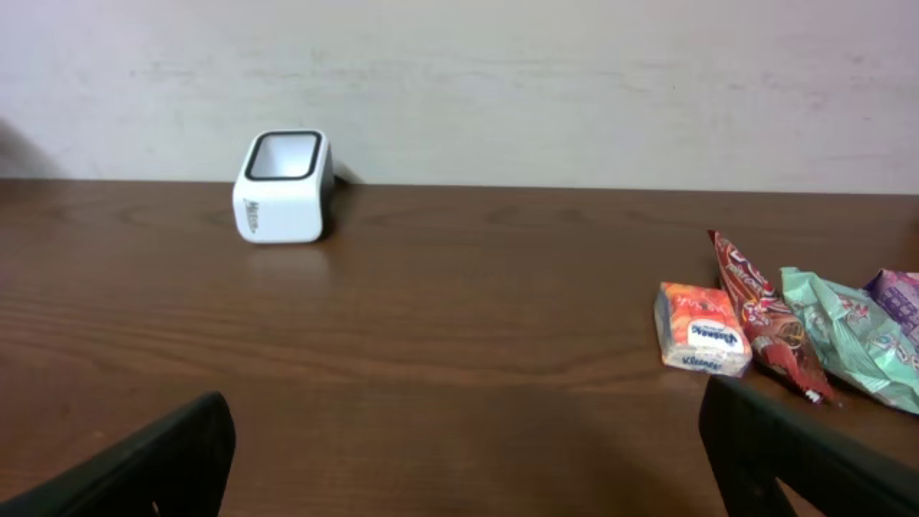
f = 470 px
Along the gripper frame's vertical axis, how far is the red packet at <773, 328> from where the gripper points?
11.8 centimeters down

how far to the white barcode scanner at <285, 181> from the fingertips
42.5 centimeters

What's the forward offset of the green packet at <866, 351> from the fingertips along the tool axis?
16.8 centimeters

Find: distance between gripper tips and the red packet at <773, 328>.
34.0 centimeters

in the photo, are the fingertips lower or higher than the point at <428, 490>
higher

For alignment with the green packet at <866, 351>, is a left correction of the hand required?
no

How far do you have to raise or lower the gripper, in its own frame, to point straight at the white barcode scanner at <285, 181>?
5.5 centimeters down

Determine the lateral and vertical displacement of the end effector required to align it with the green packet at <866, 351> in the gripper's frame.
25.7 centimeters right; 10.3 centimeters down

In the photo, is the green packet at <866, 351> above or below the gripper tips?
above

